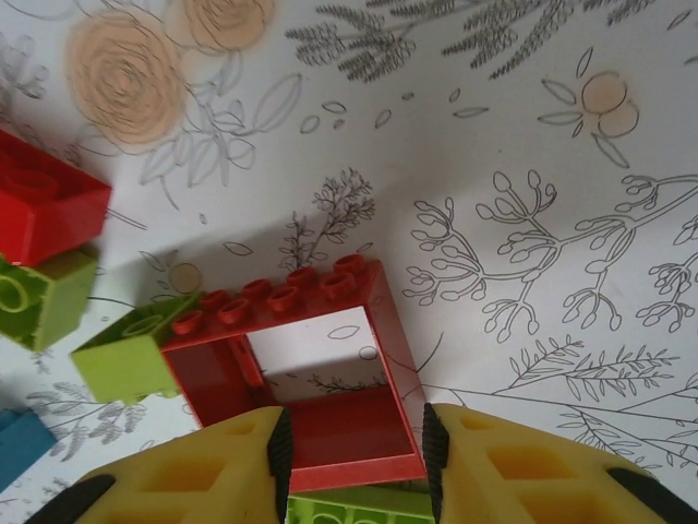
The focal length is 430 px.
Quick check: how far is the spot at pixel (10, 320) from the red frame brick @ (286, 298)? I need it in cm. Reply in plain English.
10.2 centimetres or so.

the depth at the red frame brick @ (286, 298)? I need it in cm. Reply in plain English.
I'd say 11.5 centimetres.

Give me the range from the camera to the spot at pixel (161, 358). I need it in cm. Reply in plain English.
I'd estimate 12.4 centimetres.

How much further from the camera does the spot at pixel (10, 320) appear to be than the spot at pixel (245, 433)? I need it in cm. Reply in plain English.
My estimate is 6.6 centimetres.

